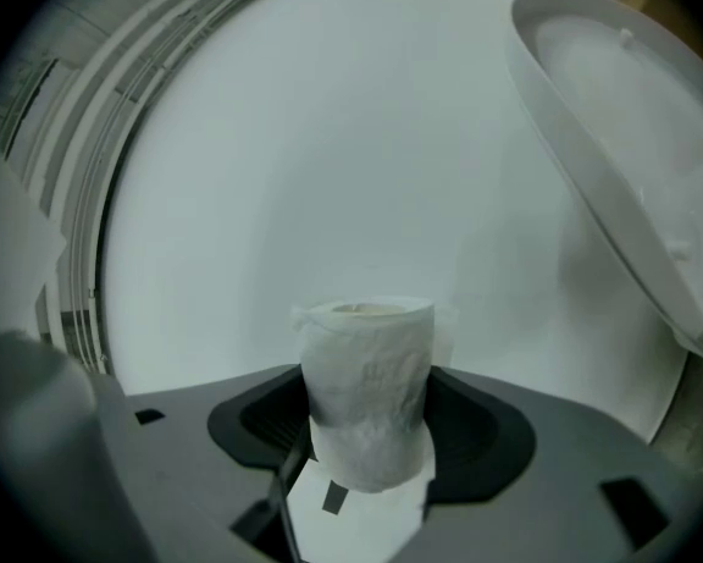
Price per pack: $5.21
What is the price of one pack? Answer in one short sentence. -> One pack costs $5.21.
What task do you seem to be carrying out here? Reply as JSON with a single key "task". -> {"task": "moving a white paper roll over a white surface"}
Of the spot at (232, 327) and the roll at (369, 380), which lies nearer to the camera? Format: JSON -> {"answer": "roll at (369, 380)"}
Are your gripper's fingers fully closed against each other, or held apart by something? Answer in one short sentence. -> They are held apart, closed around a white roll.
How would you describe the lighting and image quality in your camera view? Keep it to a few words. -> Dim, greyish and slightly soft
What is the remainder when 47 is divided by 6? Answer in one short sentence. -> The remainder is 5.
